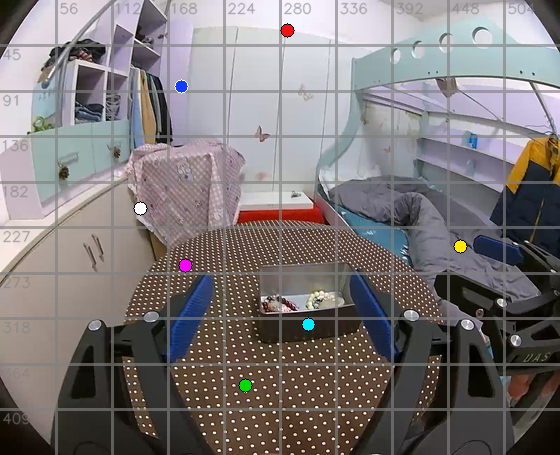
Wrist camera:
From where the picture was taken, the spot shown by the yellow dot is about 0.827 m away.
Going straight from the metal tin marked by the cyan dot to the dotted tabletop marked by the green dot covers 0.110 m.
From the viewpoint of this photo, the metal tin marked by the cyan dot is 0.242 m away.
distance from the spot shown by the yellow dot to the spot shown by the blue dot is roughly 2.055 m
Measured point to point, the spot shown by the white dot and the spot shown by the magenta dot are 0.783 m apart.
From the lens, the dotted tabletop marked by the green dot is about 0.191 m away.
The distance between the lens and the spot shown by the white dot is 0.948 m.
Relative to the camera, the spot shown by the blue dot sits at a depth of 1.275 m.
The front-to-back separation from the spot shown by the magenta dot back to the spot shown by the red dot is 0.883 m.
